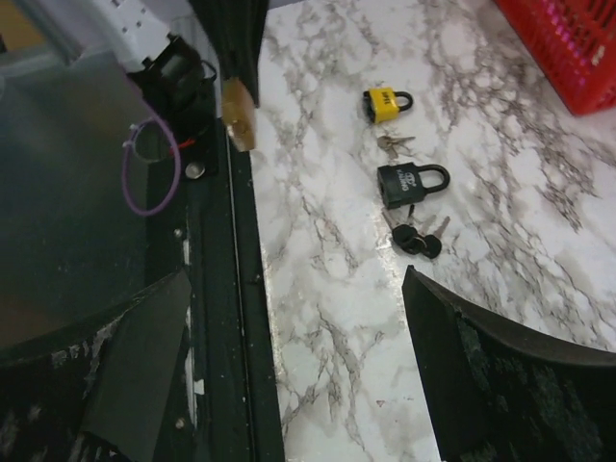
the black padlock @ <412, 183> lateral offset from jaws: right: 13.5 centimeters
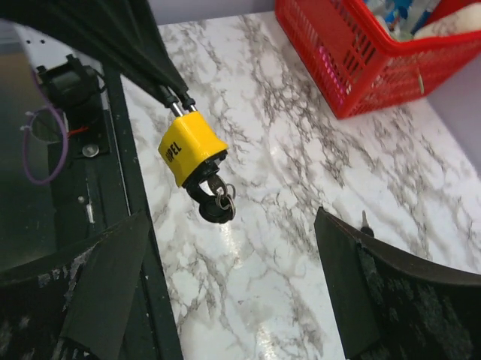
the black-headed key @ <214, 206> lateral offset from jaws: left: 1.3 centimeters
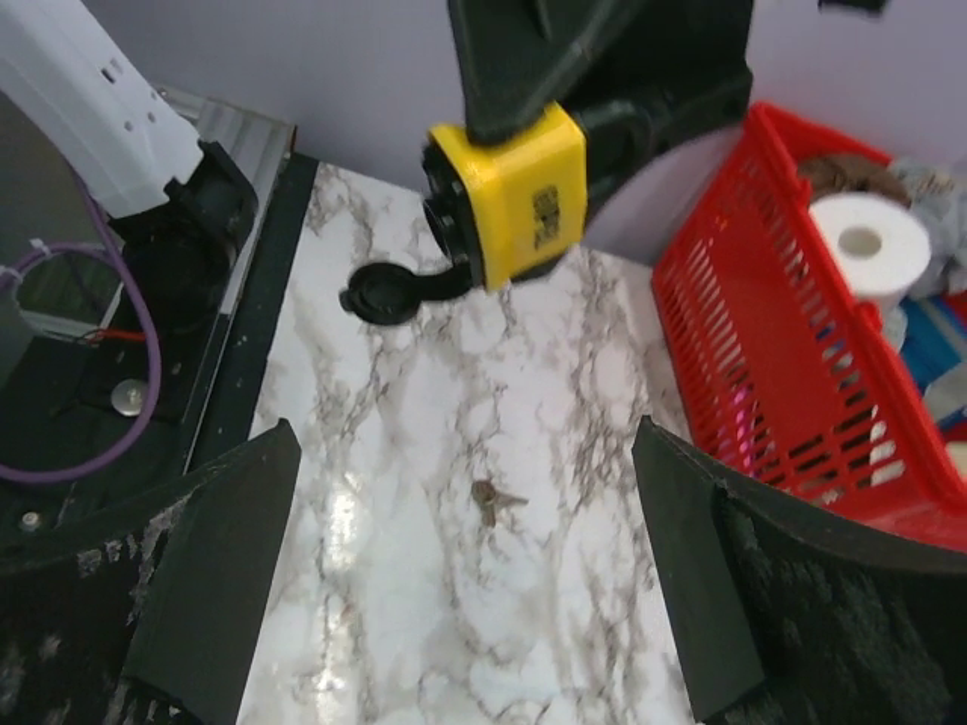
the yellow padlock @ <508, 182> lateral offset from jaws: right: 1.1 centimeters
